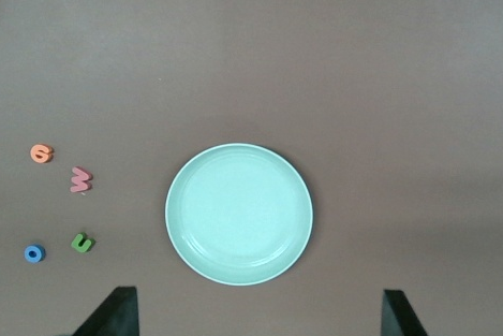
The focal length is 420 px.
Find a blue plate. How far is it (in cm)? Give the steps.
Location: (239, 205)
Edge pixels: (165, 214), (312, 214)
Apparent size = 312 − 165 = 147 px
Physical size ≈ 19.8 cm
Depth = focal length × physical size ÷ apparent size = 420 × 19.8 ÷ 147 = 56.6 cm
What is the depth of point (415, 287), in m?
0.594
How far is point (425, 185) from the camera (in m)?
0.573
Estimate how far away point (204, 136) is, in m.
0.568
